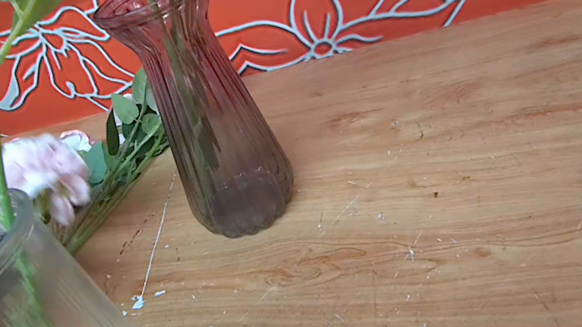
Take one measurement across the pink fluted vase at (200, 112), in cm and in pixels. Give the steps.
Physical size: about 20.7 cm
Opposite edges: (156, 2), (250, 233)
Size in pixels = sqrt((250 - 156)^2 + (233 - 2)^2) = 249 px
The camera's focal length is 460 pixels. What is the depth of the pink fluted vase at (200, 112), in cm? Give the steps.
Depth = focal length * physical size / size in pixels = 460 * 20.7 / 249 = 38.2 cm
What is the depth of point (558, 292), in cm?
27.9
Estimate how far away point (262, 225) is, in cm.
41.2
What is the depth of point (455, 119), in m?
0.434
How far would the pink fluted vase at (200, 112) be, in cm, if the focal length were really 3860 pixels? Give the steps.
Depth = focal length * physical size / size in pixels = 3860 * 20.7 / 249 = 320.9 cm
